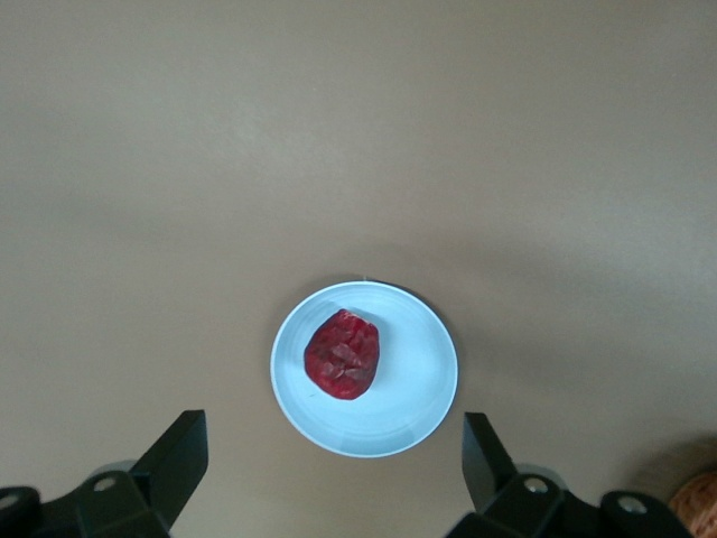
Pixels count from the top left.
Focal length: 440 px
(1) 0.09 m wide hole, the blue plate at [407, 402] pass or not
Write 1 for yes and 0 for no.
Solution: 0
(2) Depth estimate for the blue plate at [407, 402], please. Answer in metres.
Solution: 0.482
